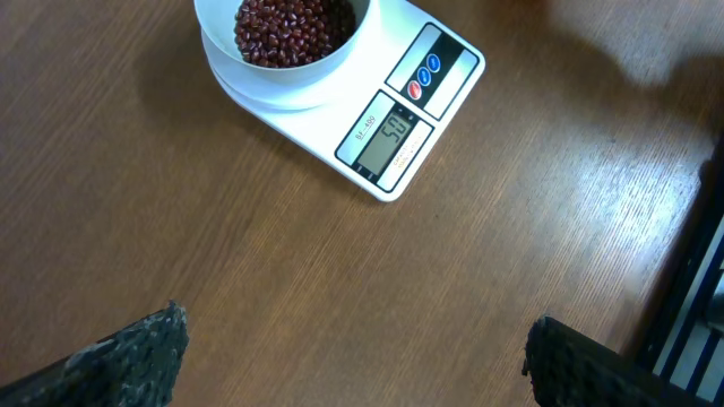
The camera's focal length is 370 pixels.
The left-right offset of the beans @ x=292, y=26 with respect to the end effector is 5.2 cm to the left.
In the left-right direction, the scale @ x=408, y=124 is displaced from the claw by 3.8 cm to the right.
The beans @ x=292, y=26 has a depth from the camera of 27.6 cm.
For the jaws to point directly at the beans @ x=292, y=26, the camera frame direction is up.
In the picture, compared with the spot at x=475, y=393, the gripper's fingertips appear higher.
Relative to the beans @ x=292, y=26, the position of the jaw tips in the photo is lower.
